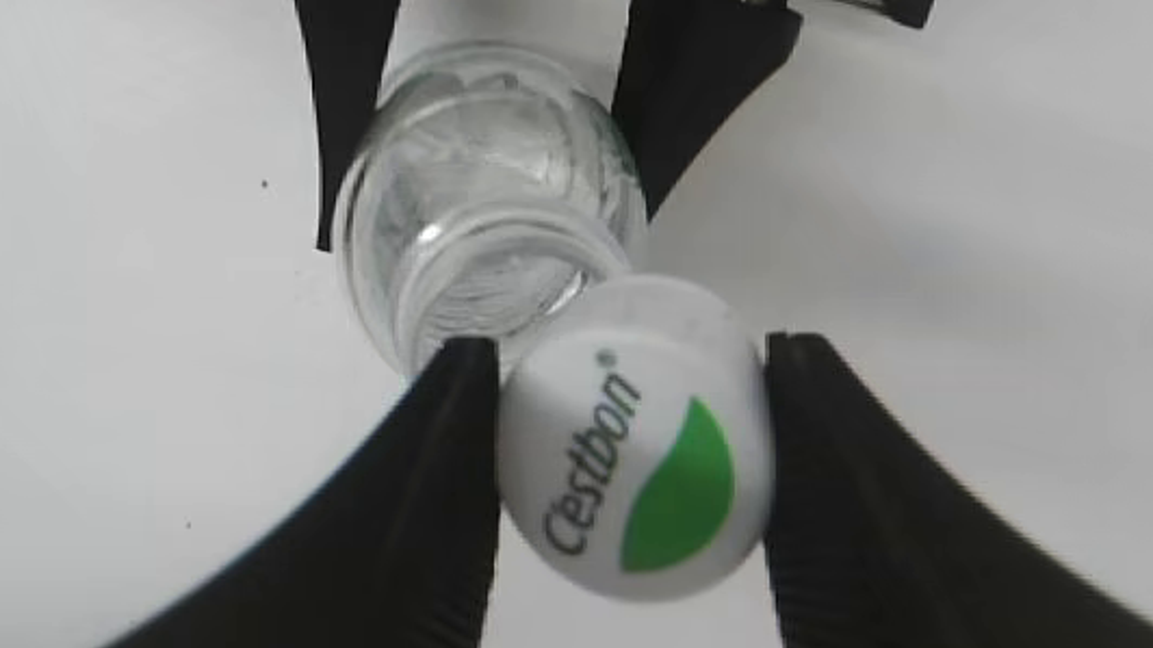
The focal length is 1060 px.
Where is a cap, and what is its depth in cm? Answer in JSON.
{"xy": [631, 436], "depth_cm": 11.0}
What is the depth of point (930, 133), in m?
0.33
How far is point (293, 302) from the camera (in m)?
0.30
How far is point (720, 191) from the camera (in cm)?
31.8
